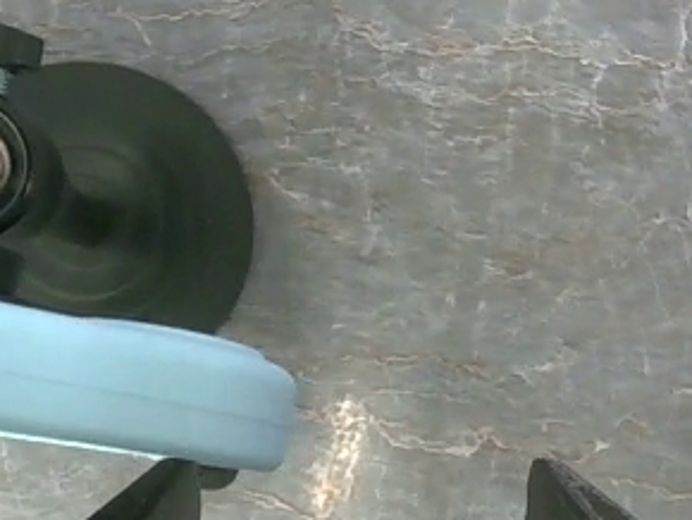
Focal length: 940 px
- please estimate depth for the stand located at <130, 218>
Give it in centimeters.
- 31.8 centimeters
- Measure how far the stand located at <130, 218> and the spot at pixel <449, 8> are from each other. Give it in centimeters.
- 14.1 centimeters
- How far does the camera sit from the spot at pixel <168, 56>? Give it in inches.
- 13.4 inches
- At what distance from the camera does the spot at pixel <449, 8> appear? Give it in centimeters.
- 35.5 centimeters
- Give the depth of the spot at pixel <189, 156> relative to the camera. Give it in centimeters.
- 33.0 centimeters
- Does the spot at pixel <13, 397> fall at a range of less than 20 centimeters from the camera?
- yep
